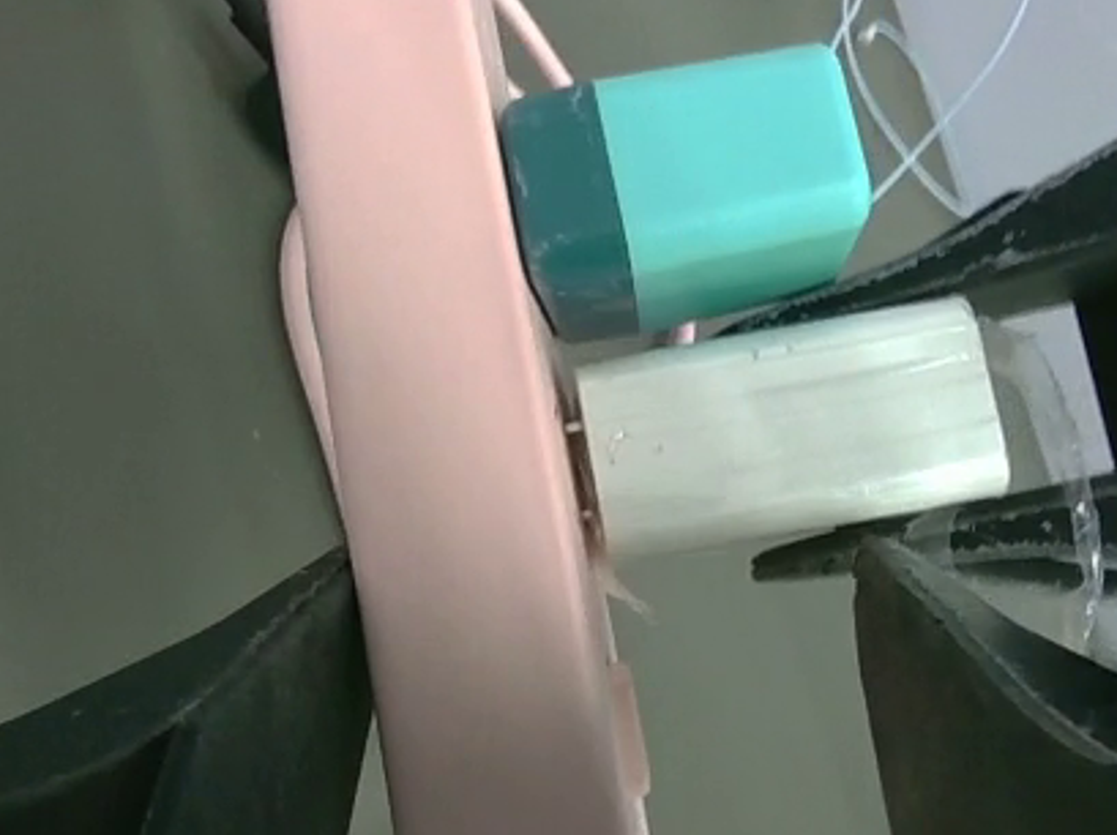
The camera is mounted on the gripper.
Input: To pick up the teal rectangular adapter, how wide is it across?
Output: about 0.044 m
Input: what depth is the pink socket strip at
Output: about 0.124 m
